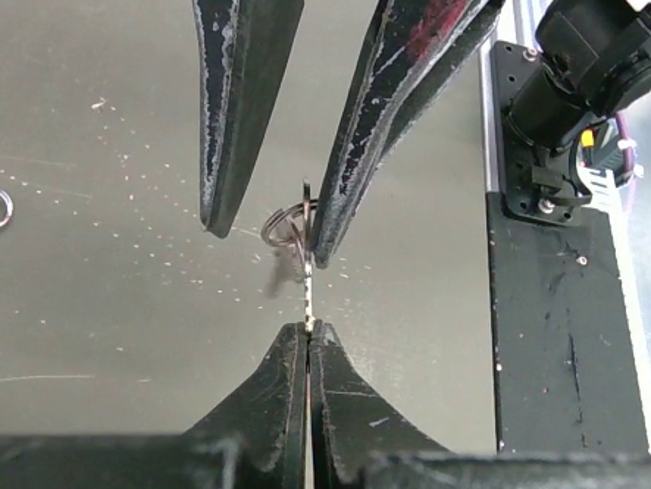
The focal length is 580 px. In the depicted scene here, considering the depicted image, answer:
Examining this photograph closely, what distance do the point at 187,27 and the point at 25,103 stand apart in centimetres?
14.6

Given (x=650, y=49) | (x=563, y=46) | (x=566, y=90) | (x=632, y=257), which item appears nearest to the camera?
(x=650, y=49)

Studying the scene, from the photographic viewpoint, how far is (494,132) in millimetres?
515

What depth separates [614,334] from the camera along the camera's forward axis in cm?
44.4

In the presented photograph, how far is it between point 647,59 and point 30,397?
44.6 cm

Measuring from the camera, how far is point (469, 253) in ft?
1.467

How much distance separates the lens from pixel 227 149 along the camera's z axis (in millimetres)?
120

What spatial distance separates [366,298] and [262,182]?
11.4 cm

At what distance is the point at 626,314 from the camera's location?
1.496 ft

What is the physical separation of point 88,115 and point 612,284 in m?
0.424

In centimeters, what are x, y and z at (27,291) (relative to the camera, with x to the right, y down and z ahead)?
(-18.1, 2.9, 34.0)

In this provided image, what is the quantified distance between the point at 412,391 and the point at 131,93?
0.297 metres

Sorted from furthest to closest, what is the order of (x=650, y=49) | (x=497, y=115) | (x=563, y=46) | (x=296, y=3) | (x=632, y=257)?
(x=497, y=115) → (x=632, y=257) → (x=563, y=46) → (x=650, y=49) → (x=296, y=3)

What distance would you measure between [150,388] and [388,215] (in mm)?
216

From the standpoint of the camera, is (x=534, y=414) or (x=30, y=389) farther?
(x=534, y=414)

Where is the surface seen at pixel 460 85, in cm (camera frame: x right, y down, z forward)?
(12.3, -14.5, 53.3)

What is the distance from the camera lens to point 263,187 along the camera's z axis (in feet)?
1.388

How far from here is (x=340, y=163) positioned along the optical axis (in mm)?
116

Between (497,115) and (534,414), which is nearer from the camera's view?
(534,414)

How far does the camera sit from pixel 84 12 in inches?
17.76

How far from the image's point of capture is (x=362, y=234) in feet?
1.403

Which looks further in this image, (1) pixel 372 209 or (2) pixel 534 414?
(1) pixel 372 209

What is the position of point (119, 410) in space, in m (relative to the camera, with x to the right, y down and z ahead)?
(-0.119, 0.096, 0.324)
